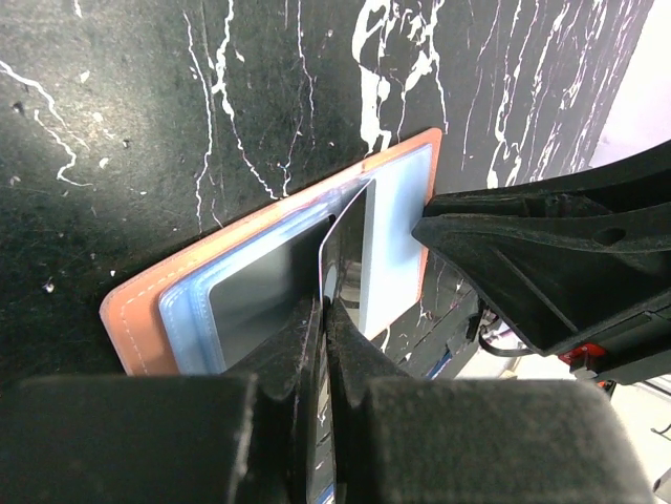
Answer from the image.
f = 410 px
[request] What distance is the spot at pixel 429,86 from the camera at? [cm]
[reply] 17.1
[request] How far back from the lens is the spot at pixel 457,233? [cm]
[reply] 18.0
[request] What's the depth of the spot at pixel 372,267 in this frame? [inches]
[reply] 7.2
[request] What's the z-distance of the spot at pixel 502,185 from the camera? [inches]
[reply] 11.9
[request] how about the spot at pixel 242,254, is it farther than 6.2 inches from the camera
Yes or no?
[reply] no
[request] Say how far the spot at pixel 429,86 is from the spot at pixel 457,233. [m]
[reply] 0.063
